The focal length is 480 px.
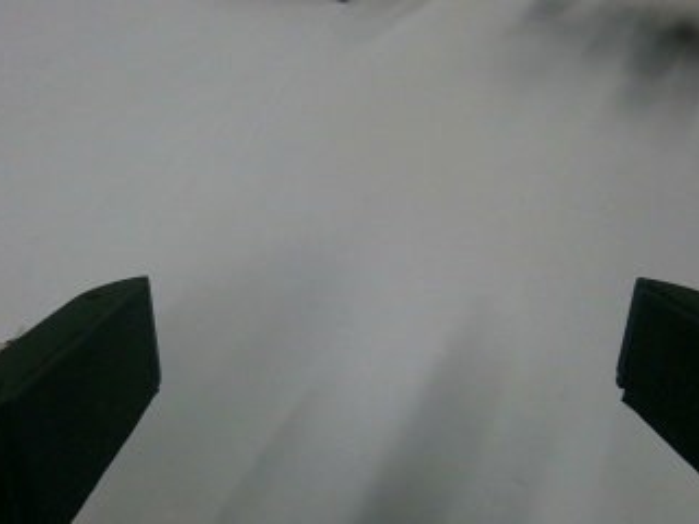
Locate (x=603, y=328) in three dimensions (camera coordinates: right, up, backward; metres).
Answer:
(0.091, -0.024, -0.169)

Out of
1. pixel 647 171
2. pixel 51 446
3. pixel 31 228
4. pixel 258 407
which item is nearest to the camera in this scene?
pixel 51 446

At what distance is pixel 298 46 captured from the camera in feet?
0.865

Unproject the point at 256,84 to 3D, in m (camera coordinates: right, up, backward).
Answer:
(-0.047, 0.089, -0.237)

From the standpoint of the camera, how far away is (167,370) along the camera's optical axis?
0.473 ft

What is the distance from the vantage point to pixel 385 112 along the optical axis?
0.234 meters

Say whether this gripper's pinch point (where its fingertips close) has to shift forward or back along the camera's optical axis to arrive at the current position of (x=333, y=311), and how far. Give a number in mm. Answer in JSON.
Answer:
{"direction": "forward", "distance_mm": 49}

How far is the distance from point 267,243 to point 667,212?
6.91 inches

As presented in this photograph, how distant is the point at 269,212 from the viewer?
0.187 meters

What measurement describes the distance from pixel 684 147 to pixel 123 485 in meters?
0.284

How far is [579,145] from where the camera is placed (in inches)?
9.18

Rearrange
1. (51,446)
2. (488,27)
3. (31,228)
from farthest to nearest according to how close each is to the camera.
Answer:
(488,27) > (31,228) > (51,446)

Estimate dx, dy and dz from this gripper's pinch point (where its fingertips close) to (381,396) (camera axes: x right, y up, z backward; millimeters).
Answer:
(1, -34, -33)

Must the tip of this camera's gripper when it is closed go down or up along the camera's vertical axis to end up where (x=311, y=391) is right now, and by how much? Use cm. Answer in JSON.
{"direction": "down", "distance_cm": 3.2}

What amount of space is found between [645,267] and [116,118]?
23.3cm

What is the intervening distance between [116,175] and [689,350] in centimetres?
19.4

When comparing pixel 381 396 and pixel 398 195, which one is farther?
pixel 398 195

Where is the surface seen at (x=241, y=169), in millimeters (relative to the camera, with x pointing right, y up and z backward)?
(-46, 39, -200)

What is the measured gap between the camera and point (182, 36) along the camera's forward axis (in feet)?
0.849

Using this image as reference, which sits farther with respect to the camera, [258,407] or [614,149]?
[614,149]

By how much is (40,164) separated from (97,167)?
0.074 ft

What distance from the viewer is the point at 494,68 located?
0.270m

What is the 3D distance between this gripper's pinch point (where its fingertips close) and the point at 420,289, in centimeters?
6.1

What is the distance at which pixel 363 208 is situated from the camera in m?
0.193

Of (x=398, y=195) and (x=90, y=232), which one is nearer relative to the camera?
(x=90, y=232)

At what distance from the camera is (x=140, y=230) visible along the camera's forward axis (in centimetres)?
17.5

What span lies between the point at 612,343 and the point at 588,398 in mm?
25
